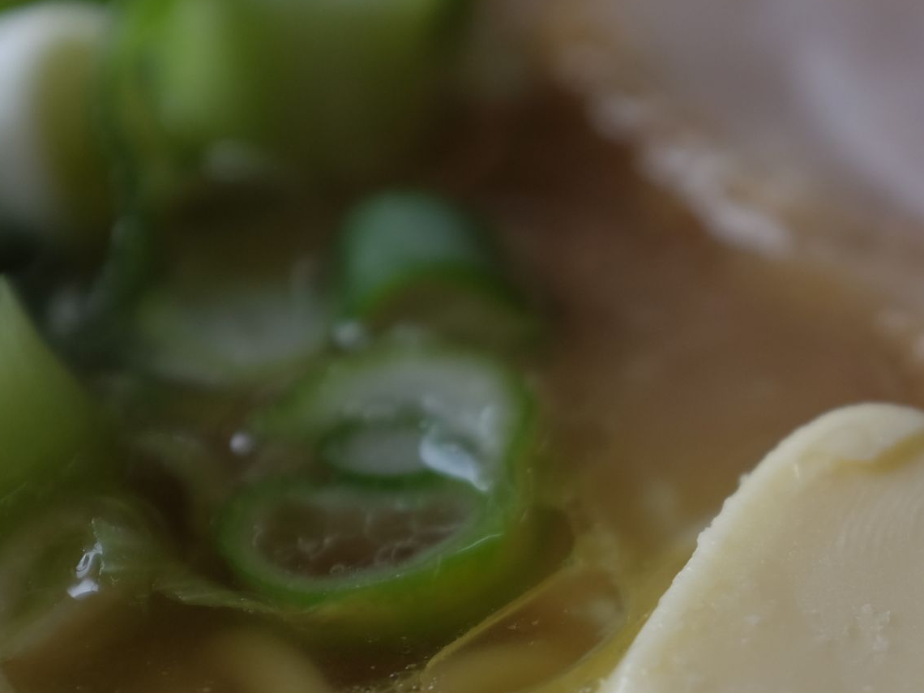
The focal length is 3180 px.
### What is the depth value of the green onion slice @ (296, 62)?
approx. 148 millimetres

### Distance of point (115, 627) from the lens?
approx. 126 millimetres

### What's the camera's distance to point (22, 455)?
approx. 127 millimetres

### Estimate the distance from the camera to point (249, 475).
approx. 133 millimetres

### How far from the camera would you say point (603, 225) is?
approx. 149 millimetres

### Could you tell me how far apart point (603, 225) and the green onion slice @ (296, 62) really are?
approx. 16 millimetres

